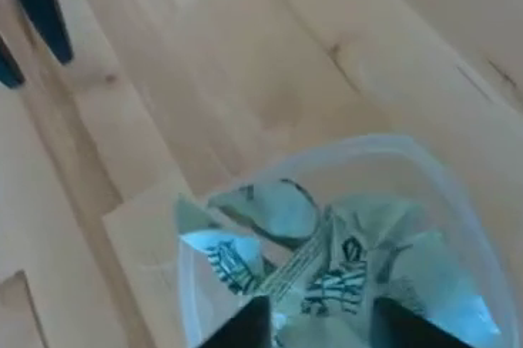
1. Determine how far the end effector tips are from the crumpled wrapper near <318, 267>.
2.9 centimetres
